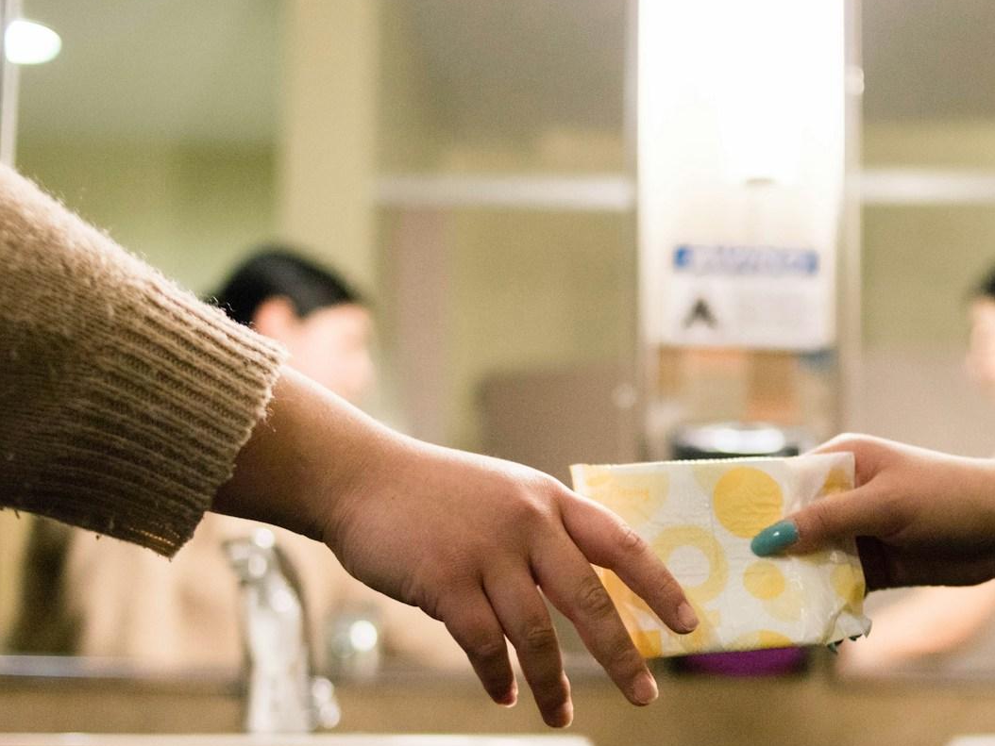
### Is the surface at column 425, row 647 less than 1.9 metres out from the lens?
Yes.

### How much extra distance from the camera does the surface at column 56, row 132 have compared with the yellow circle pattern wrapper at column 724, row 556?
0.66 metres.

### How much is the distance from the yellow circle pattern wrapper at column 724, row 556 to the surface at column 56, row 132?
0.88 metres.

### Estimate the distance between the camera and the surface at column 634, row 112.
1.43 metres.

### So how far away from us is the surface at column 899, row 76 in this picture?
1.43 metres.

### Give me the direct distance from the surface at column 634, row 112 to the surface at column 425, row 647.
0.41 metres.

